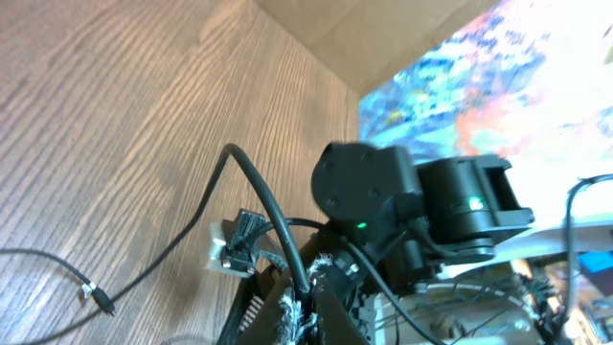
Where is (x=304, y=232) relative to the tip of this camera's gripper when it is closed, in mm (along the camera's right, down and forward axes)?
(-5, 65, 423)

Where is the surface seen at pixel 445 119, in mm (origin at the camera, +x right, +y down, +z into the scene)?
(440, -171, 986)

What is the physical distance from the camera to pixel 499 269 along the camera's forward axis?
4.207 feet

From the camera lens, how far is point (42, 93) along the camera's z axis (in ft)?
1.109

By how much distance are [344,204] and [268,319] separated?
5.91 inches

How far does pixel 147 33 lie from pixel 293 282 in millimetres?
520

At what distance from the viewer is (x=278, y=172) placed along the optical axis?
54.2cm

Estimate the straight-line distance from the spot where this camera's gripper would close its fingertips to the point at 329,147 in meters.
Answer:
0.148

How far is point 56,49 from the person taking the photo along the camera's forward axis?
1.213ft

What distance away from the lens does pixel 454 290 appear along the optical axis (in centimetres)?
132.9

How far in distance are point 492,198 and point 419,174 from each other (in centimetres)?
5.8

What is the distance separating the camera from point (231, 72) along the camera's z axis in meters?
0.569

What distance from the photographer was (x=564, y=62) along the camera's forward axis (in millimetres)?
805

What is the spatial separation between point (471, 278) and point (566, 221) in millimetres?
1203

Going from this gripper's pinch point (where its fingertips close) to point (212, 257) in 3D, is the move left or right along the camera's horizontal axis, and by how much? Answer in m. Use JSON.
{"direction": "left", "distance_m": 0.068}

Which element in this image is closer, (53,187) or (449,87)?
(53,187)

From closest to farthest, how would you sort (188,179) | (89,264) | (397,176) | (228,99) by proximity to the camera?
1. (397,176)
2. (89,264)
3. (188,179)
4. (228,99)

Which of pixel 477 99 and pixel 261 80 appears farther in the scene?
pixel 477 99

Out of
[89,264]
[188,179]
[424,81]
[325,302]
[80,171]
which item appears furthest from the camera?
[424,81]

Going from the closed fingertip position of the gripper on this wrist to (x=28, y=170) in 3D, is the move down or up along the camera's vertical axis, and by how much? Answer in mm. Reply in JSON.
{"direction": "up", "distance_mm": 37}

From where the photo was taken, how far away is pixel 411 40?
0.791 m

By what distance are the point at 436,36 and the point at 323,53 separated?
0.944 feet

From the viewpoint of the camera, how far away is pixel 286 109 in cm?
63.7

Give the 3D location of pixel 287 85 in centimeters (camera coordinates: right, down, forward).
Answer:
(-4.3, -19.0, 67.8)

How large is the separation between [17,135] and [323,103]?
0.570 metres

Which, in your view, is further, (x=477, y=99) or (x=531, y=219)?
(x=477, y=99)

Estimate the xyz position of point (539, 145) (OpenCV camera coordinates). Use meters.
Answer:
(0.789, -0.095, 1.046)
